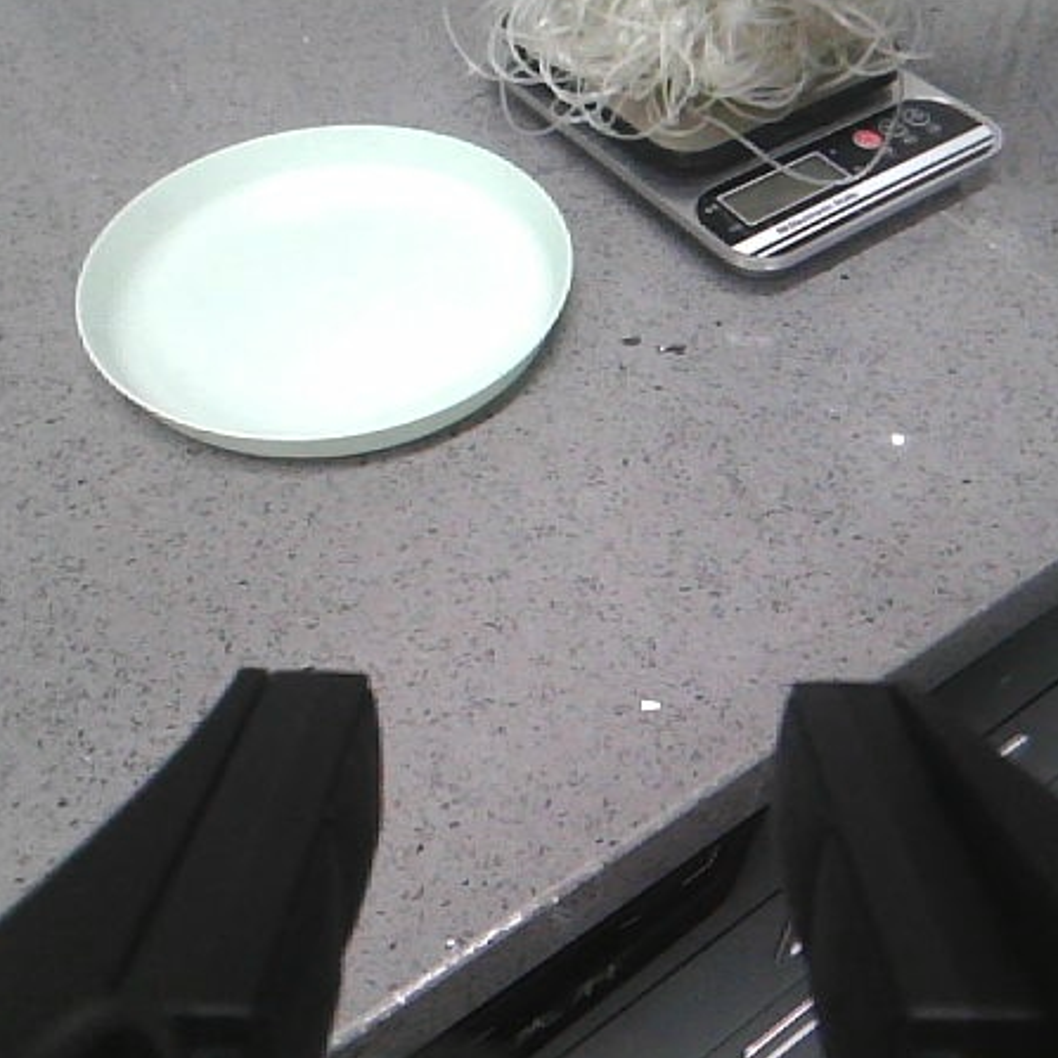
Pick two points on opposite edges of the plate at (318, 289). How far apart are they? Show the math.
Real size ≈ 18.0 cm
Opposite edges: (76, 291), (566, 291)
Size in the image = 566 - 76 = 490 px
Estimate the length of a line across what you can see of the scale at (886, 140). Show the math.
Real size ≈ 15.1 cm
Opposite edges: (650, 201), (998, 147)
Size in the image = √((998 - 650)² + (201 - 147)²) = 352 px
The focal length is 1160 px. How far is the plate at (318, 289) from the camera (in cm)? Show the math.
Distance from the camera = focal length · real size / size in the image = 1160 · 18.0 / 490 = 42.6 cm
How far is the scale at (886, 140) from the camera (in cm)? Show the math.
Distance from the camera = focal length · real size / size in the image = 1160 · 15.1 / 352 = 49.8 cm
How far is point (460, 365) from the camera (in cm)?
42.6
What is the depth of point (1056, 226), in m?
0.485
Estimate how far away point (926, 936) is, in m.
0.082
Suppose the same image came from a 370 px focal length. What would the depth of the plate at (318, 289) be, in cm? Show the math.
Distance from the camera = focal length · real size / size in the image = 370 · 18.0 / 490 = 13.6 cm
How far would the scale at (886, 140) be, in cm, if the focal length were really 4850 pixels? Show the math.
Distance from the camera = focal length · real size / size in the image = 4850 · 15.1 / 352 = 208.1 cm
